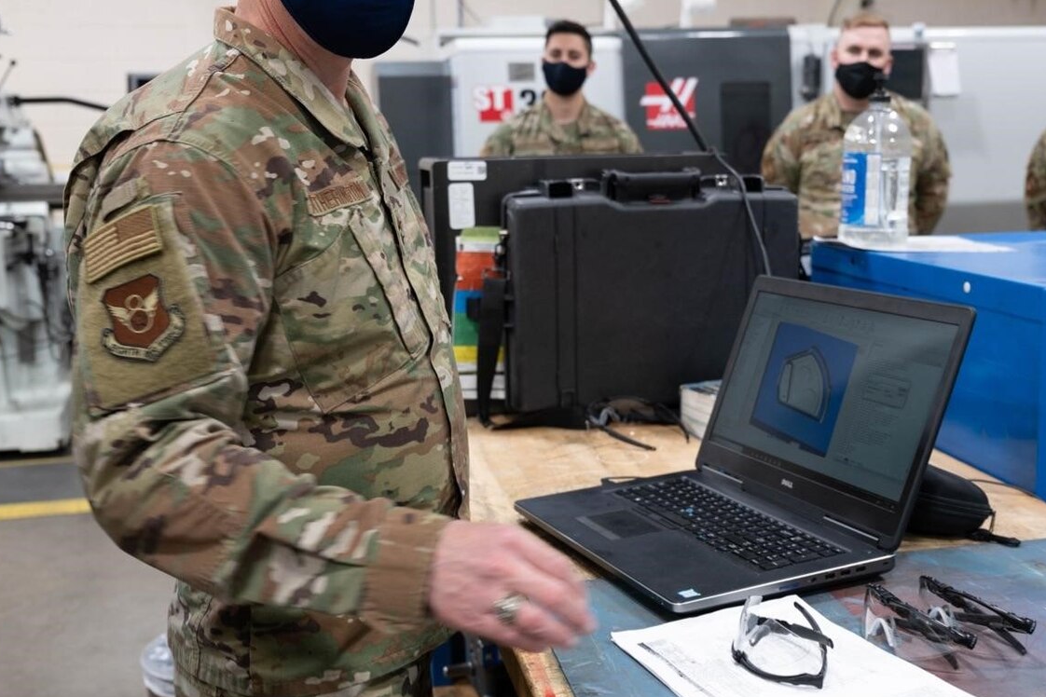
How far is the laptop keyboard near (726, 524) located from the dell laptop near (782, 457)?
0.12 m
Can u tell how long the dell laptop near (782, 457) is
0.44 m
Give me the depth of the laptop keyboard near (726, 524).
1.32 m
